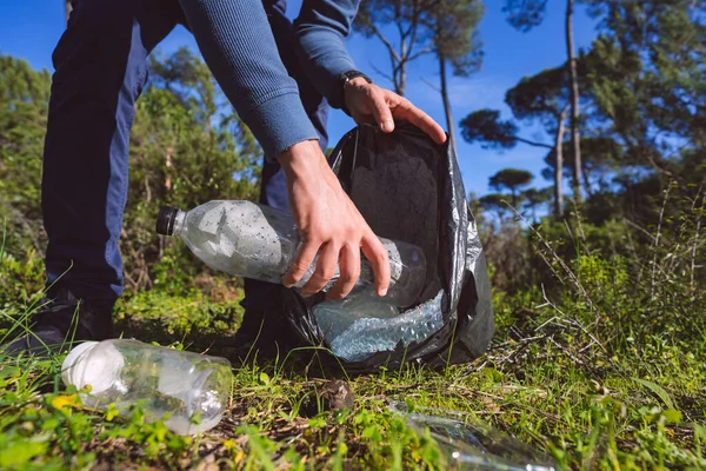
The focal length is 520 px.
1. the black trash bag vs the crumpled plastic bottle seen at x=152, y=382, which is further away
The black trash bag
2. the clear plastic bottle seen at x=277, y=245, width
Approximately 3.3 inches
3. Please estimate how far the crumpled plastic bottle seen at x=152, y=382 lies from the clear plastic bottle seen at x=277, y=245.
Approximately 8.6 inches
4. Let me know the length of the clear plastic bottle seen at x=277, y=245.
Approximately 12.8 inches
